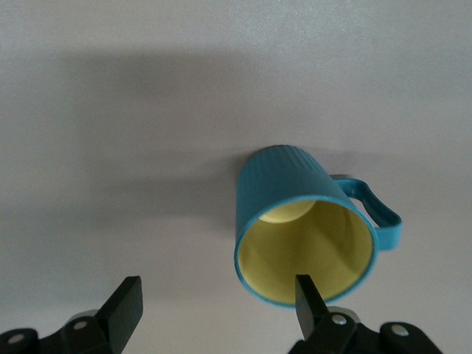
From the tips of the fingers, how far is it to the cup located at <295, 222>? Distance from the fingertips to the cup located at <295, 222>: 0.109 m.
